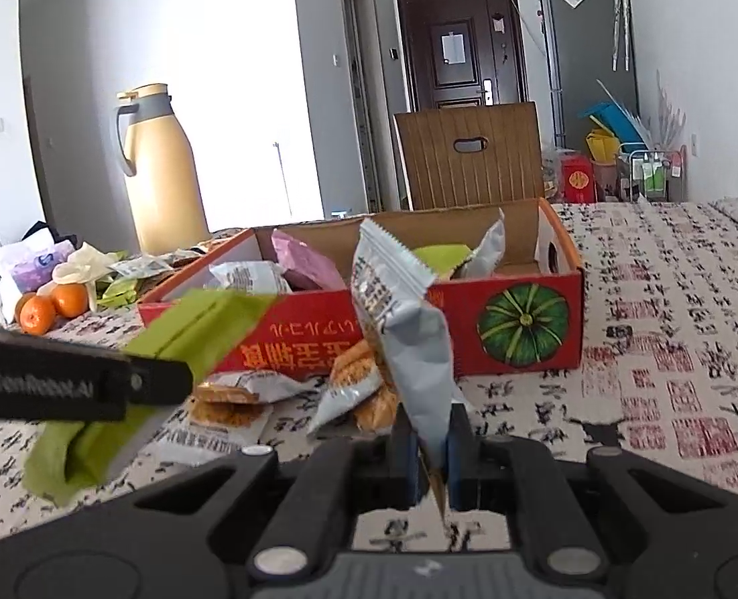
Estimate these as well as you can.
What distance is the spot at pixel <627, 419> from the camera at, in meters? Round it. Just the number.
0.24
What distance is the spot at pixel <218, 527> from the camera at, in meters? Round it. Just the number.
0.06
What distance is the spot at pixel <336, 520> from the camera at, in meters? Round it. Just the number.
0.07
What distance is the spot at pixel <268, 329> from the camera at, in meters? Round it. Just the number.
0.34
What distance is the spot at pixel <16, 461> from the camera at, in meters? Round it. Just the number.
0.29
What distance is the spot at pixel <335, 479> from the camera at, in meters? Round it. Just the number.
0.08
